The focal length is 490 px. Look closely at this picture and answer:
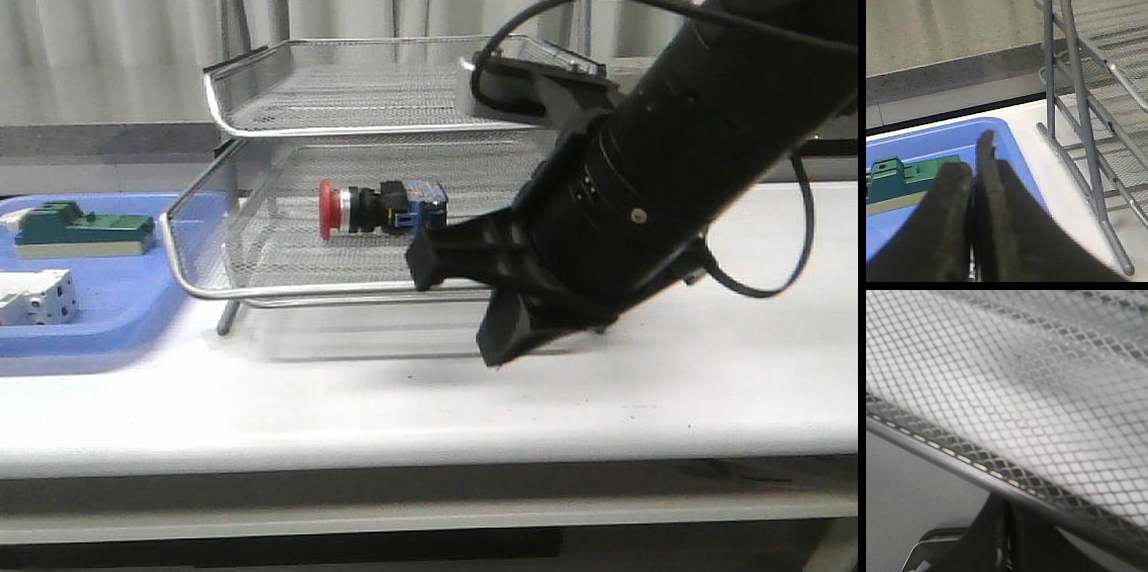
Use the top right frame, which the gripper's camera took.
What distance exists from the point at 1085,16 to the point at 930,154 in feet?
0.886

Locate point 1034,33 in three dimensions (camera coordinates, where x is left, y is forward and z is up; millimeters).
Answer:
(-43, 762, 166)

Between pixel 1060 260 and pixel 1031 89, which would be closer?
pixel 1060 260

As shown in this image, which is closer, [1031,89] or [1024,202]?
[1024,202]

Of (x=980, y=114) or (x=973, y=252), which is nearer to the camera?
(x=973, y=252)

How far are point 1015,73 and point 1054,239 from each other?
670 mm

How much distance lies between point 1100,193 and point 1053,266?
42.9 cm

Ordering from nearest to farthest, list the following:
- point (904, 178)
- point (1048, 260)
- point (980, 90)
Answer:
point (1048, 260)
point (904, 178)
point (980, 90)

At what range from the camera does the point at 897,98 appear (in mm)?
725

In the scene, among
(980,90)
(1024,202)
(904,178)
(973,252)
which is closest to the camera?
(1024,202)

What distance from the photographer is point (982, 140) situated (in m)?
0.168

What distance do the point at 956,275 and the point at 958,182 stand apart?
30mm

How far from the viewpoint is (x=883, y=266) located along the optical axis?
7.5cm

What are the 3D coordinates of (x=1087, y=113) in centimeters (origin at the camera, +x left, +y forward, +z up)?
(-7.4, 47.0, 2.6)

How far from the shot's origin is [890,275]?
0.236 feet

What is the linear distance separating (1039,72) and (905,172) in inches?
9.48

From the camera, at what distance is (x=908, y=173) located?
22.87 inches

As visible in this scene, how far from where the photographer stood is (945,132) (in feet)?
2.186

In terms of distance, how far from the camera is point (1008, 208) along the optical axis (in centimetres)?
9.3

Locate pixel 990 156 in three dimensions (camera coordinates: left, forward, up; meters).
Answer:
(0.004, 0.126, -0.004)

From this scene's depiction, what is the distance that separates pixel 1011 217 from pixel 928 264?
0.064ft

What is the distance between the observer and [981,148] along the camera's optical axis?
152 mm

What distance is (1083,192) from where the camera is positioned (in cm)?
54.3
